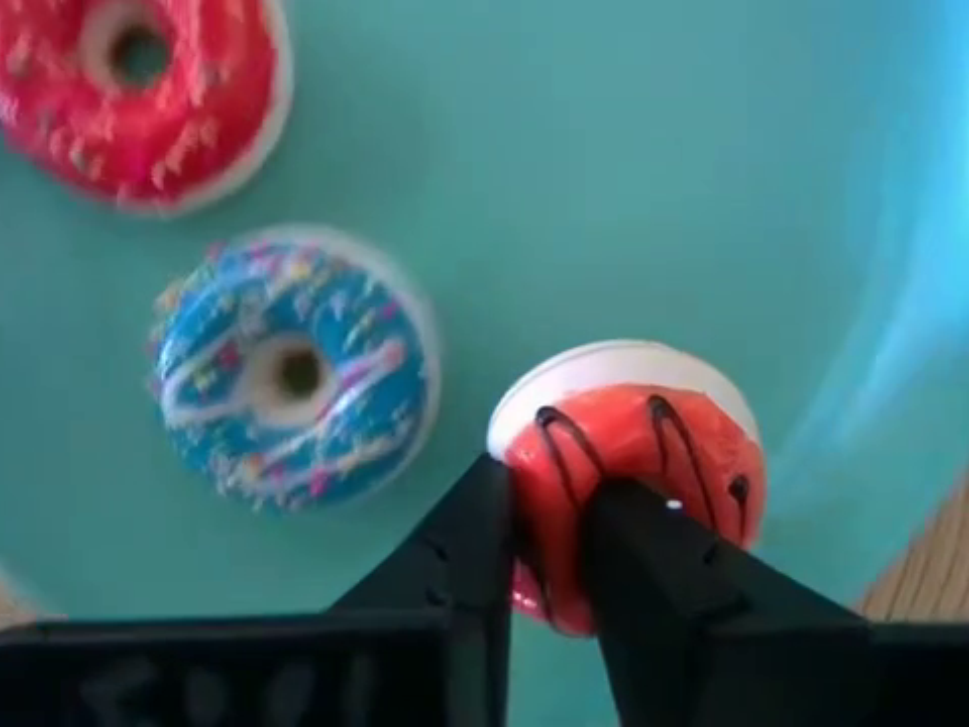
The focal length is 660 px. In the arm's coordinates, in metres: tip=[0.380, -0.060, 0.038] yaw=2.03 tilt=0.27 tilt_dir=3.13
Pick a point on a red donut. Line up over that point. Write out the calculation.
Red donut: at (636, 455)
Spot straight below the gripper: (554, 485)
Gap right in the image ≈ 0.008 m
Gap up in the image ≈ 0.009 m
Image right, in the arm's axes = (cos(yaw), sin(yaw)) = (cos(2.03), sin(2.03)) = (-0.443, 0.896)
Image up, in the arm's axes = (-sin(yaw), cos(yaw)) = (-0.896, -0.443)
Move = gap right × image right + gap up × image up = 0.008 × (-0.443, 0.896) + 0.009 × (-0.896, -0.443) = (-0.012, 0.003) m
New position = tip + move = (0.380, -0.060) + (-0.012, 0.003) = (0.368, -0.057) m
Distance to move = √((-0.012)² + 0.003²) = 0.012 m
Lined up before the move (within 0.02 m)? 0.012 < 0.02, so yes
